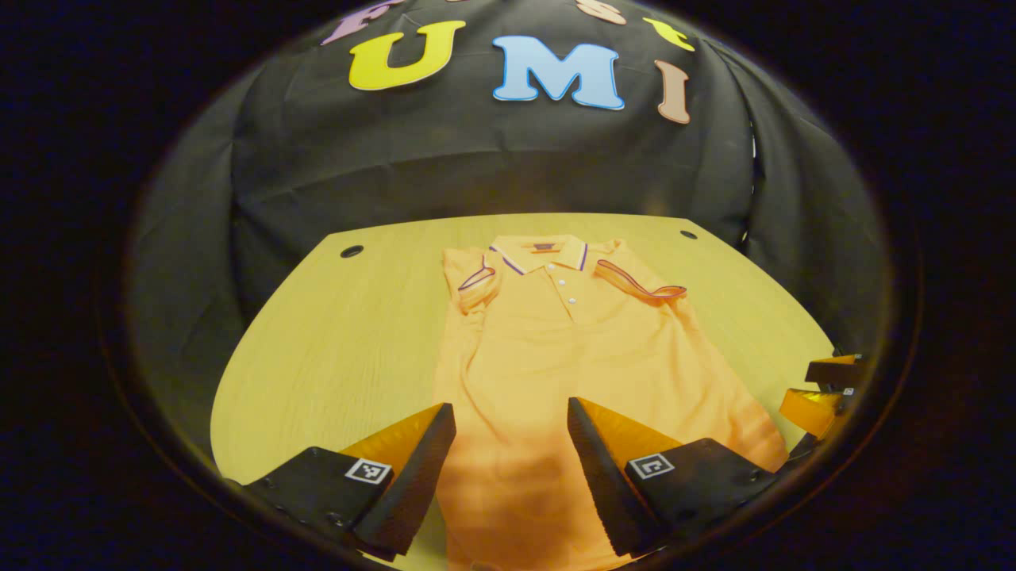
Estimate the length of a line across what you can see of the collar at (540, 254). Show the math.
Actual span ≈ 15.4 cm
Opposite edges: (502, 255), (587, 253)
Apparent span = √((587 - 502)² + (255 - 253)²) = 85 px
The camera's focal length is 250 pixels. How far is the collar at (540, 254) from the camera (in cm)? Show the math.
Depth = focal length · actual span / apparent span = 250 · 15.4 / 85 = 45.3 cm
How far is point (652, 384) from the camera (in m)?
0.224
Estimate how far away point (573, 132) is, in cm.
54.2
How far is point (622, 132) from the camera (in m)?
0.544
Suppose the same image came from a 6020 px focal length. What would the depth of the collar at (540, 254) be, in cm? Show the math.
Depth = focal length · actual span / apparent span = 6020 · 15.4 / 85 = 1090.7 cm
